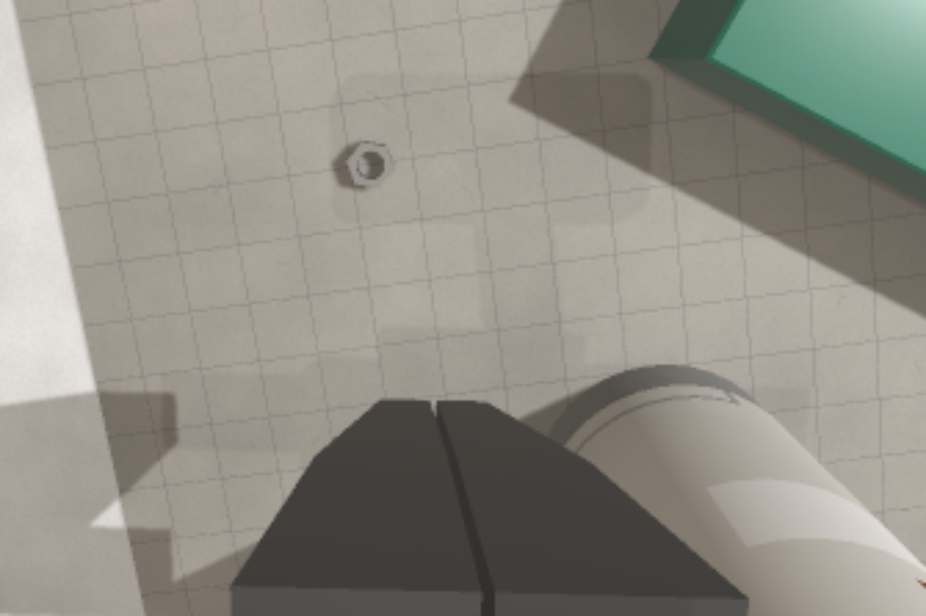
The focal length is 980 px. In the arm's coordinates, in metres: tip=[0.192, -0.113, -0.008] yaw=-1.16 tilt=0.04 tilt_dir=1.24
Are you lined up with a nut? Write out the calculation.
Nut: at (371, 180)
Going straight down, the gripper lands at: (421, 304)
Error right in the image ≈ -0.012 m
Error up in the image ≈ 0.029 m
Image right, in the arm's axes = (cos(yaw), sin(yaw)) = (cos(-1.16), sin(-1.16)) = (0.399, -0.917)
Image up, in the arm's axes = (-sin(yaw), cos(yaw)) = (0.917, 0.399)
Move = error right × image right + error up × image up = -0.012 × (0.399, -0.917) + 0.029 × (0.917, 0.399) = (0.022, 0.023) m
Goal = tip + move = (0.192, -0.113) + (0.022, 0.023) = (0.214, -0.090) m
Distance to move = √(0.022² + 0.023²) = 0.032 m
Lined up (within 0.02 m)? 0.032 ≥ 0.02, so no
